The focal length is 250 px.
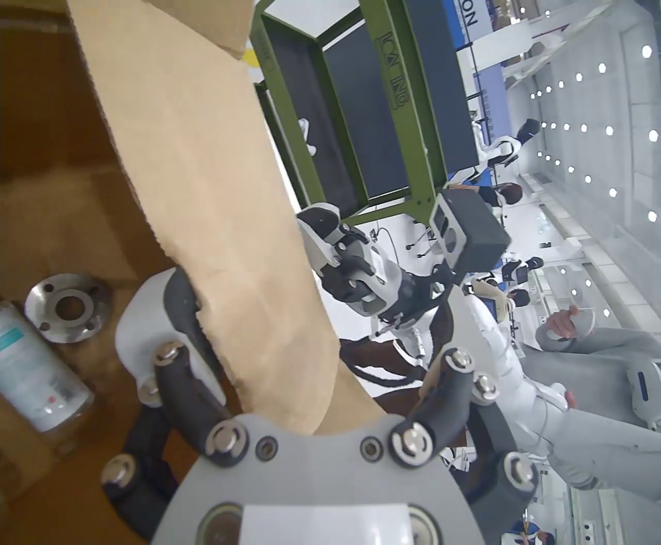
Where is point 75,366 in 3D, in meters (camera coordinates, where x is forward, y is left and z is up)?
(0.189, 0.203, -0.076)

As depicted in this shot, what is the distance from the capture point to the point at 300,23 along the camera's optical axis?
5.310 ft

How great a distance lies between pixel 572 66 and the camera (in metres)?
3.461

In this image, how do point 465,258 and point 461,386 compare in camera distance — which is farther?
point 465,258

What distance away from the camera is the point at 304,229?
20.1cm

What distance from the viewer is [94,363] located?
199 millimetres

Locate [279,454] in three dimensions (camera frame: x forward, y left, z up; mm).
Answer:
(55, 10, -42)

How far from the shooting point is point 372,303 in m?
0.232

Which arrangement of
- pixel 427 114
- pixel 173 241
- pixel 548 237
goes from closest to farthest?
1. pixel 173 241
2. pixel 427 114
3. pixel 548 237

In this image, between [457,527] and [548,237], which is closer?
[457,527]

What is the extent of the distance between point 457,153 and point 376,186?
1.103 ft

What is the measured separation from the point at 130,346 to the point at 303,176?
78.5cm

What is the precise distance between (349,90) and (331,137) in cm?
22.8

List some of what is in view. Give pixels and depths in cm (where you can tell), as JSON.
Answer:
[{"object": "round metal flange", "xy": [66, 309], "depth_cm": 18.3}, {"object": "clear bottle", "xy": [36, 371]}]

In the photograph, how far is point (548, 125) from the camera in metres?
4.665

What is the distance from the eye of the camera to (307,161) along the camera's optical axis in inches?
30.08

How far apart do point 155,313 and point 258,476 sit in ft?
0.211

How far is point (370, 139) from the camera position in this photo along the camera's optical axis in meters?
1.014
